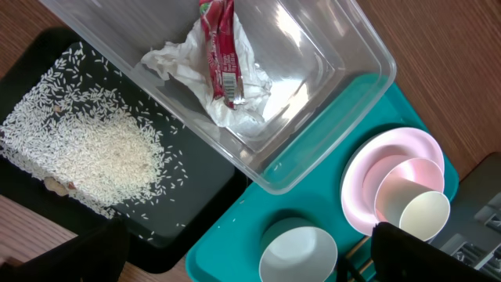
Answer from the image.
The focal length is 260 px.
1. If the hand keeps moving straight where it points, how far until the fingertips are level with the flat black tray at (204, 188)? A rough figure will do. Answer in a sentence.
The flat black tray at (204, 188) lies ahead of the gripper tips, along the gripper axis, by 22 centimetres.
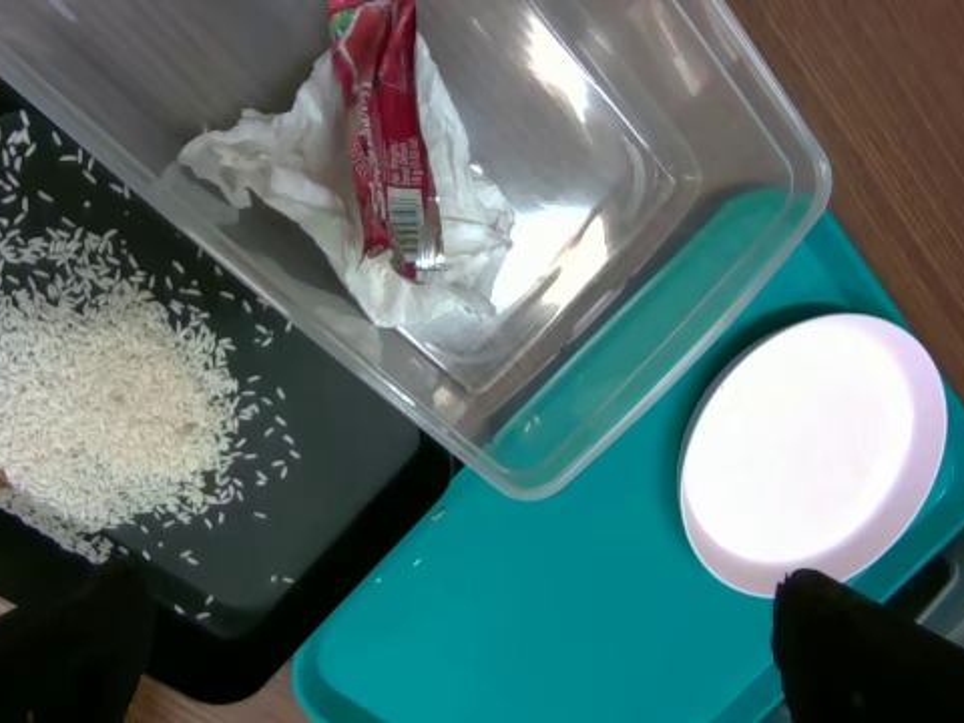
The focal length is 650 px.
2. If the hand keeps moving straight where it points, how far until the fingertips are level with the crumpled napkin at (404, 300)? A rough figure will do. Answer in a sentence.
The crumpled napkin at (404, 300) lies ahead of the gripper tips, along the gripper axis, by 21 centimetres.
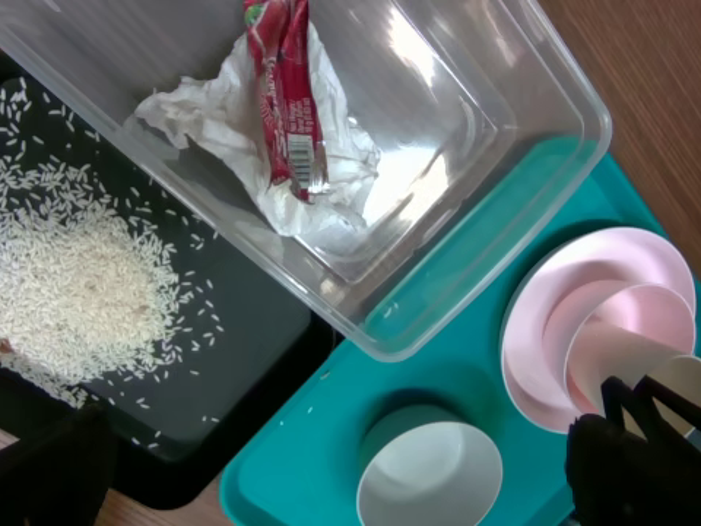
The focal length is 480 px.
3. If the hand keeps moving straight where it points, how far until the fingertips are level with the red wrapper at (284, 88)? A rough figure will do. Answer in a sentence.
The red wrapper at (284, 88) lies ahead of the gripper tips, along the gripper axis, by 22 centimetres.
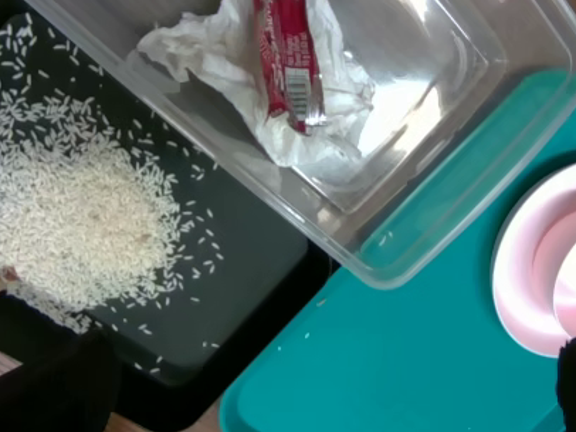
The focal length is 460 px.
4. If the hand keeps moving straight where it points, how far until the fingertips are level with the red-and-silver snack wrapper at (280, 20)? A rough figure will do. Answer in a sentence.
The red-and-silver snack wrapper at (280, 20) lies ahead of the gripper tips, along the gripper axis, by 21 centimetres.
